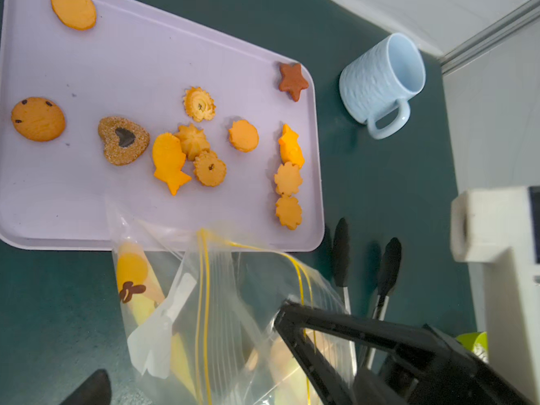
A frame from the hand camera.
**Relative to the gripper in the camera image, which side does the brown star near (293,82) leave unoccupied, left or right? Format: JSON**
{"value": "left"}

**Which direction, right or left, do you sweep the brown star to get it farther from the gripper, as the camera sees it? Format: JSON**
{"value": "right"}

